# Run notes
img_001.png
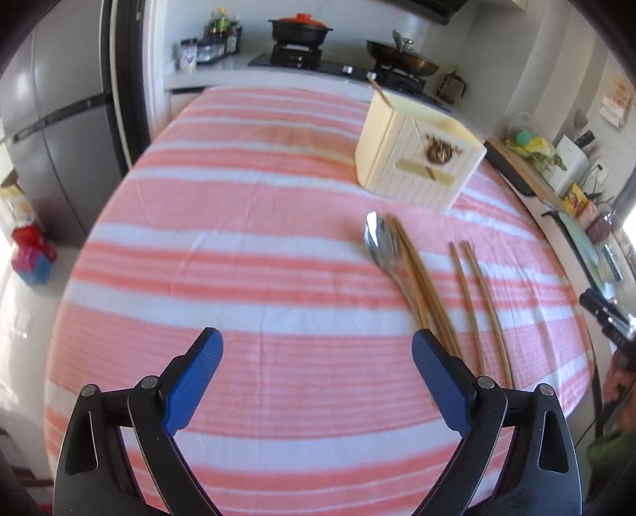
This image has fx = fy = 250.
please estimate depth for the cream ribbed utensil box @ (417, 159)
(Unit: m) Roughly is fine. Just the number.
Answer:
0.28
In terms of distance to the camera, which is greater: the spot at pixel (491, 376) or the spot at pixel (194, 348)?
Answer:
spot at pixel (491, 376)
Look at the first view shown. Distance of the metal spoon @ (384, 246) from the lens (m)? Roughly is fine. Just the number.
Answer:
0.25
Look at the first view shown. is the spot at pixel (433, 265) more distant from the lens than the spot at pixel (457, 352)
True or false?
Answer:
True.
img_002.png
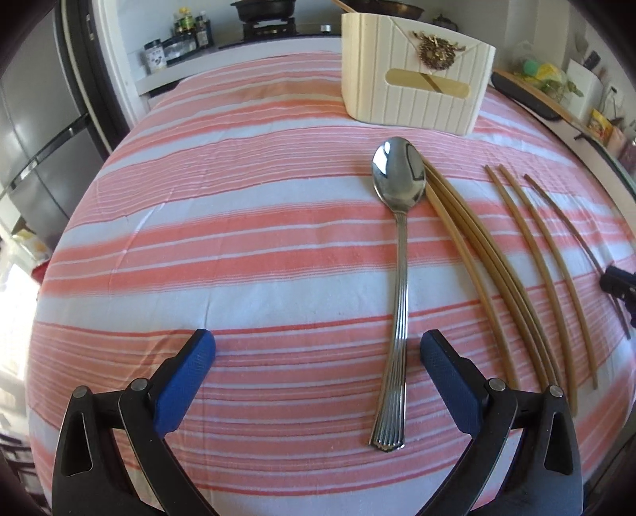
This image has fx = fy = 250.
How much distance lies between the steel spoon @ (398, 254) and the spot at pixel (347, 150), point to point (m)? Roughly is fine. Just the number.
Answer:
0.11
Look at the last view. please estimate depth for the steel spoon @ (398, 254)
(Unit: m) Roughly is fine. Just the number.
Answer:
0.14
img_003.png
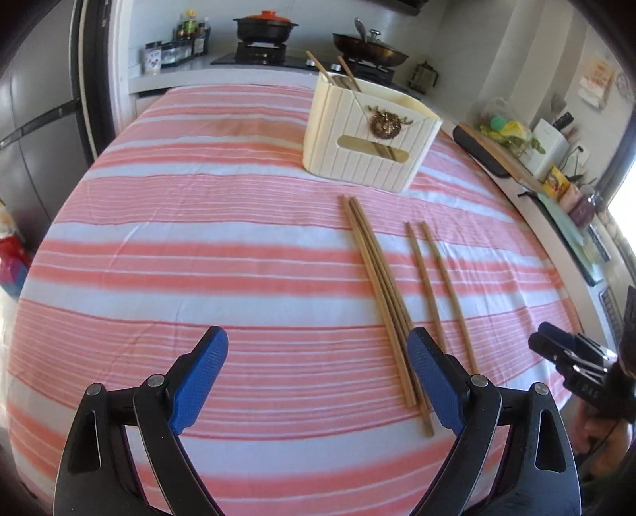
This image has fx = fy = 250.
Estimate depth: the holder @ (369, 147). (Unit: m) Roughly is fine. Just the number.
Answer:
0.28
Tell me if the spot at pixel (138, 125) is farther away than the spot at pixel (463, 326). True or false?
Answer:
True.
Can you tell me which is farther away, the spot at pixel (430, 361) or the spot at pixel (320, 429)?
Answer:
spot at pixel (320, 429)
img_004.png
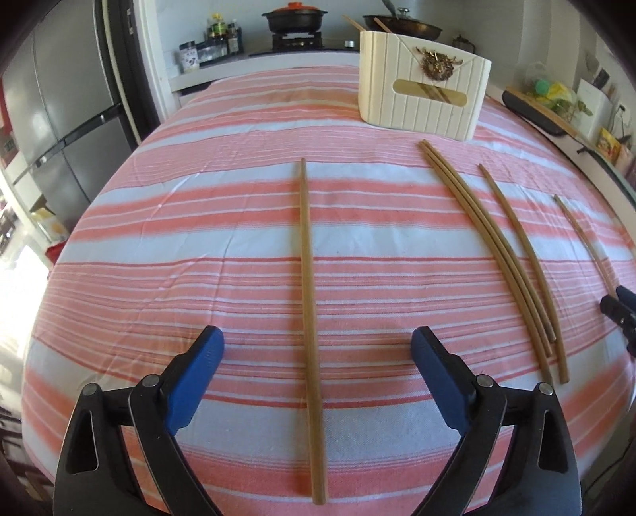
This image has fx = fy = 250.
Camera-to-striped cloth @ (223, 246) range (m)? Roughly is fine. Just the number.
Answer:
0.15
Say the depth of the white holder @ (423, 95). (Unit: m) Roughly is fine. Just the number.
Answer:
0.22
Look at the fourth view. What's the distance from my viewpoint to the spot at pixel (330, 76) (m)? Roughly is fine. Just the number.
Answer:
0.45
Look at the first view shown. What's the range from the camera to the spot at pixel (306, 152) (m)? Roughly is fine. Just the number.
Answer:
0.36
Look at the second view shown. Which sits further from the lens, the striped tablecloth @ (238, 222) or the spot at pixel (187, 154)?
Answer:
spot at pixel (187, 154)
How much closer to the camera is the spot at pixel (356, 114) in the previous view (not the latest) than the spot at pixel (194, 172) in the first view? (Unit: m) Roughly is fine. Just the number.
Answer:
0.05
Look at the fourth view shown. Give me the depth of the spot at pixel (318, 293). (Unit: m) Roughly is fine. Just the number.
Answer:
0.13
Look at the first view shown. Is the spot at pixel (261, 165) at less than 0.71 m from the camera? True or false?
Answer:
True.
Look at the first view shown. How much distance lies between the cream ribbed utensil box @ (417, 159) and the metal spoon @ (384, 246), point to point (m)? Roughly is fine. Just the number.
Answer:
0.13
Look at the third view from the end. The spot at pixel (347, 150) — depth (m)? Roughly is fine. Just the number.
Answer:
0.20
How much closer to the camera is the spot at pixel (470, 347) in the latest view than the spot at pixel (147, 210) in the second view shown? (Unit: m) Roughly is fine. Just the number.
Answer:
0.06
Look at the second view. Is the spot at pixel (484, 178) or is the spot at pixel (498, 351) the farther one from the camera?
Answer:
spot at pixel (484, 178)
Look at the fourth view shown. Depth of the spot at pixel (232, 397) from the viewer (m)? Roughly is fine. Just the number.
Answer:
0.10
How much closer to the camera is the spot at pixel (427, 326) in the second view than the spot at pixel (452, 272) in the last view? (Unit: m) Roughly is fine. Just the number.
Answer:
0.02
